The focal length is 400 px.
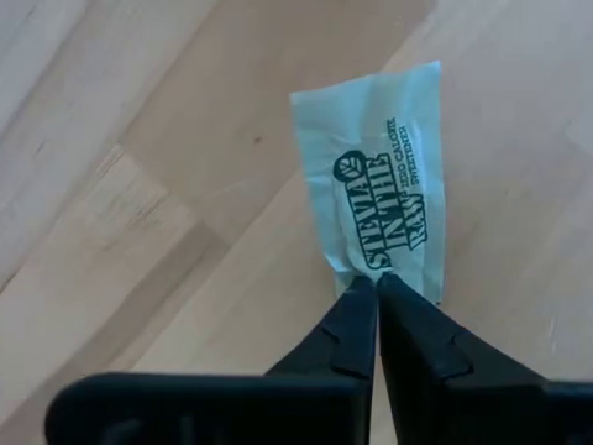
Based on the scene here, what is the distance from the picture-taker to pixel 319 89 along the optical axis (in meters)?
0.10

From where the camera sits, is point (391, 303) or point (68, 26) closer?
point (391, 303)

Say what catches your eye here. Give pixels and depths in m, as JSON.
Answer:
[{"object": "pale packet", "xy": [374, 173], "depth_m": 0.101}]

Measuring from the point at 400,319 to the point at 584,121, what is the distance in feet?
0.23

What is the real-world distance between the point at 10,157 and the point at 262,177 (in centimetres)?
7.5

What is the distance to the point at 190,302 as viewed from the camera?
11.4 centimetres

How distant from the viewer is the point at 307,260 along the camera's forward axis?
0.11m

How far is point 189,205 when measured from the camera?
0.370ft

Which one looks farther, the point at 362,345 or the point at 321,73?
the point at 321,73

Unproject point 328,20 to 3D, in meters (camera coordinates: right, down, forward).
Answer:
(0.008, -0.053, 0.104)

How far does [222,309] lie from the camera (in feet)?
0.37

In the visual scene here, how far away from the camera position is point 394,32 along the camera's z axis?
10.1 centimetres

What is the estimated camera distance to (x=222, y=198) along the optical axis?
0.364 ft

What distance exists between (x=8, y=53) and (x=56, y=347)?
8.6cm

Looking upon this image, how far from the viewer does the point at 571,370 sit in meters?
0.10

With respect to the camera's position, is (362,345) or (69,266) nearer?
(362,345)

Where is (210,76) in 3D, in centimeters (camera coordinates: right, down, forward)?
(-2.3, -3.9, 11.0)

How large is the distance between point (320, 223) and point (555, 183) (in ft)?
0.20
